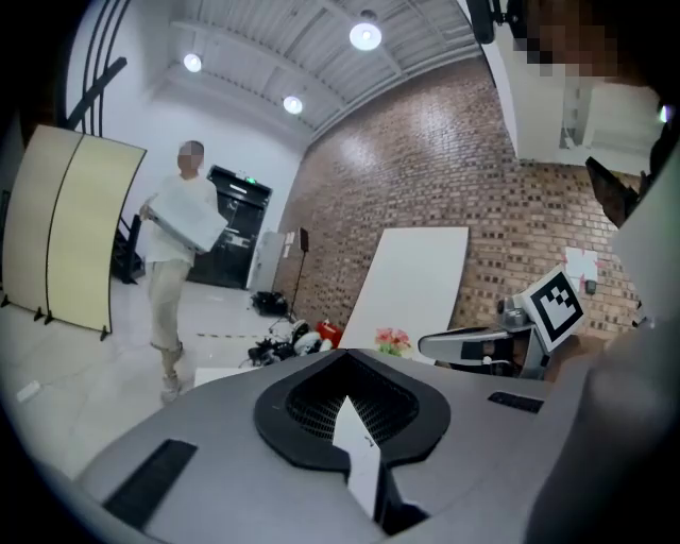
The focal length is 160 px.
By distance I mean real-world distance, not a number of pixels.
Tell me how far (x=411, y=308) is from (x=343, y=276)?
3.756ft

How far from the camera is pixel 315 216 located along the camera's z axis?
3183 mm

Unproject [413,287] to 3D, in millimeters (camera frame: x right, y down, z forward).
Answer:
(589, 136, 1284)

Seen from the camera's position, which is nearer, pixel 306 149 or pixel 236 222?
pixel 236 222

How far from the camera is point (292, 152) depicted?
4.679 metres

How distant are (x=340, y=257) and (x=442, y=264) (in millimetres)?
1434

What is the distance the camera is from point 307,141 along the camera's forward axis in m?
4.758

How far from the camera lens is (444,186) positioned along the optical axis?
1.386m

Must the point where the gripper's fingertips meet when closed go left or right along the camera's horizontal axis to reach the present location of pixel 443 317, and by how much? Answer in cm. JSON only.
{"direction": "right", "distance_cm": 71.0}

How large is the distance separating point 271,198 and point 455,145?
4.895 m

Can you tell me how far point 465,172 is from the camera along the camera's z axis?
122.6 centimetres

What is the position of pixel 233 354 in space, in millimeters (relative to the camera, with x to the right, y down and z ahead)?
(-1221, 921, 1455)

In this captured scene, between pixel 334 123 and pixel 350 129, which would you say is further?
pixel 334 123

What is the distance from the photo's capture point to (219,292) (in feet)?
11.374

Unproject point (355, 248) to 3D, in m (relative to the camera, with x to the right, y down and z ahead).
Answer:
(0.158, -0.314, 2.151)

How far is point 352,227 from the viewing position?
2.284m

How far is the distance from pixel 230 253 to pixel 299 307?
2.995 metres

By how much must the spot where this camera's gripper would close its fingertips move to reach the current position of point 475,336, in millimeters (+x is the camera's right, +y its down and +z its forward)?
(143, 21, 36)

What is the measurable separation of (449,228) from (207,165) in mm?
5694

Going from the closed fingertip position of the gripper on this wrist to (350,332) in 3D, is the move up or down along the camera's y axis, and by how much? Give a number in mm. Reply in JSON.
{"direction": "down", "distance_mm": 544}

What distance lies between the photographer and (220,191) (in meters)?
3.612

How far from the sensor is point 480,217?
43.63 inches

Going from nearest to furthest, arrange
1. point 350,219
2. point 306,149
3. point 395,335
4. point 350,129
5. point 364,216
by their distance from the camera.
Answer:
1. point 395,335
2. point 364,216
3. point 350,219
4. point 350,129
5. point 306,149

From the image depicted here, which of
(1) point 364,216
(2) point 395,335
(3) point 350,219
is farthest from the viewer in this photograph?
(3) point 350,219

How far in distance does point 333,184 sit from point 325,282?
196.3 cm

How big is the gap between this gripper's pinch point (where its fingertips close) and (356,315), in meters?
1.497
